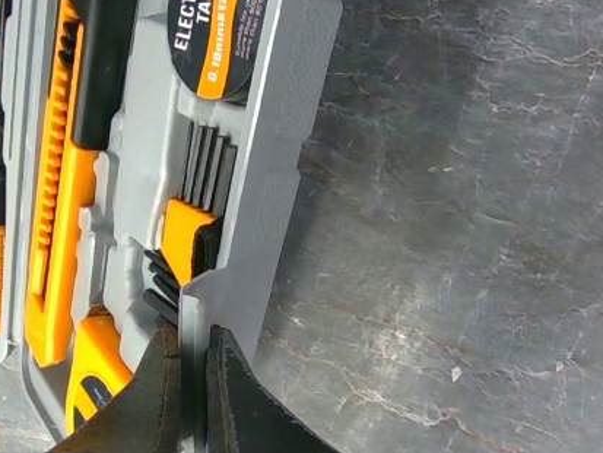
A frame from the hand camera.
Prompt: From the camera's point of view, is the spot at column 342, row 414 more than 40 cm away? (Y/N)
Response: N.

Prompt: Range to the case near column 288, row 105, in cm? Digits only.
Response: 14.2

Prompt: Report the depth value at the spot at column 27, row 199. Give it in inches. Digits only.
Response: 8.9

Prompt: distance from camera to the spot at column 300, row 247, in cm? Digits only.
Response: 23.6

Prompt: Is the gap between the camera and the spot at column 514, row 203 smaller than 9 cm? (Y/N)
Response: N.

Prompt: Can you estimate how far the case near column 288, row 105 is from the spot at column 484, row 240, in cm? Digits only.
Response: 10.4

